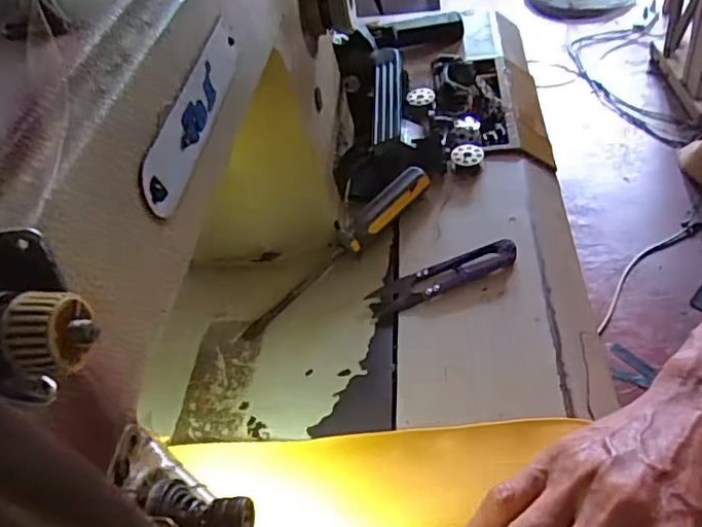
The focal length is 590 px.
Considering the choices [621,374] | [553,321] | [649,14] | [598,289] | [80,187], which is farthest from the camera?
[649,14]

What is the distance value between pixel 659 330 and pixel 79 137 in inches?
50.52

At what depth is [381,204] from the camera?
1.364 feet

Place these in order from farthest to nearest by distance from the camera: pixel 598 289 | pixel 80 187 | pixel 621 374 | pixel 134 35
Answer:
pixel 598 289 → pixel 621 374 → pixel 134 35 → pixel 80 187

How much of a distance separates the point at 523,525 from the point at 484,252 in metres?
0.193

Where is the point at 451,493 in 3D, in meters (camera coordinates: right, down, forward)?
(0.050, 0.113, 0.285)

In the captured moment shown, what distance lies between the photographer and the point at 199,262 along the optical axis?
421 mm

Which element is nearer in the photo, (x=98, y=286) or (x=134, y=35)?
(x=98, y=286)

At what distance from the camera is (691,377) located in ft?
0.863

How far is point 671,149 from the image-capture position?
1639 mm

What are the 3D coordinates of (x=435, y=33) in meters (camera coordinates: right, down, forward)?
(0.087, -0.230, 0.597)

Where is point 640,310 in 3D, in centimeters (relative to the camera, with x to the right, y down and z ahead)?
(64.9, 10.5, 124.8)

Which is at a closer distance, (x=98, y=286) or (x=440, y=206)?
(x=98, y=286)

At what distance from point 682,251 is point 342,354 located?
1270 millimetres

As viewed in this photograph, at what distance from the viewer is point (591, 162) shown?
1.650 metres

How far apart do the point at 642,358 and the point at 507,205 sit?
924mm

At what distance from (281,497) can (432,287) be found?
151mm

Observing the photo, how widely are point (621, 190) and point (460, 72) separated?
3.997 feet

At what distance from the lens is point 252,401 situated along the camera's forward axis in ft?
1.133

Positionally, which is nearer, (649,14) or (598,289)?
(598,289)

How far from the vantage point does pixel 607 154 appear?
1675 mm

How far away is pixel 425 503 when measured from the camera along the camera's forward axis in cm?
28.2

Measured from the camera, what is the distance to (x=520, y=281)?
1.206 feet
